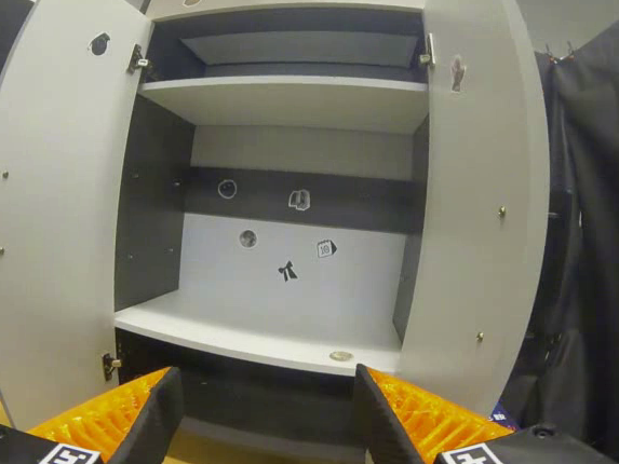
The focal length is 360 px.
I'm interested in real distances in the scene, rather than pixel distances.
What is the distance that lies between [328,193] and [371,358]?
0.39 metres

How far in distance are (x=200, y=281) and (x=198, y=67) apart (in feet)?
1.81

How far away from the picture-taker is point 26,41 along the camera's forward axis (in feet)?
0.81

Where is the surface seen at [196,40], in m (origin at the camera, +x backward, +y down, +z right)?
(-0.554, -0.424, -0.209)

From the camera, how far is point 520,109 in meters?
0.18

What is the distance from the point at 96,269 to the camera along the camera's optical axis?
0.46 metres

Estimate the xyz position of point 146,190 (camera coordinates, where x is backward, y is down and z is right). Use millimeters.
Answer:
(-579, -86, -295)

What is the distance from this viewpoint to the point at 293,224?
73.7cm

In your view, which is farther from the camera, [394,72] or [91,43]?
[394,72]

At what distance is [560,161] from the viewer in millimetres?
834

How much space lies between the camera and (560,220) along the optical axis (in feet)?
2.72

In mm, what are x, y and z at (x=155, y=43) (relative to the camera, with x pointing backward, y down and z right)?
(-488, -382, -263)

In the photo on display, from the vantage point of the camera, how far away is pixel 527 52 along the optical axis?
0.546 feet

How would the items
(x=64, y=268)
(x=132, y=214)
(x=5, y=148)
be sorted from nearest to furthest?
(x=5, y=148), (x=64, y=268), (x=132, y=214)

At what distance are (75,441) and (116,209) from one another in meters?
0.51

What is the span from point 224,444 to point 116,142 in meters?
0.61

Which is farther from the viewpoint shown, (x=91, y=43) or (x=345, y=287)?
(x=345, y=287)

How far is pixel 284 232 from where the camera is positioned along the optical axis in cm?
74.0

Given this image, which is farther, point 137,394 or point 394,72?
point 394,72

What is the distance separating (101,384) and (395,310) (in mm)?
584

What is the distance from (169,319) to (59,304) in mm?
203

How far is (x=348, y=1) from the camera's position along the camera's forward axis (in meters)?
0.41

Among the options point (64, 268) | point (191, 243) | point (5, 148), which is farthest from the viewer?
point (191, 243)
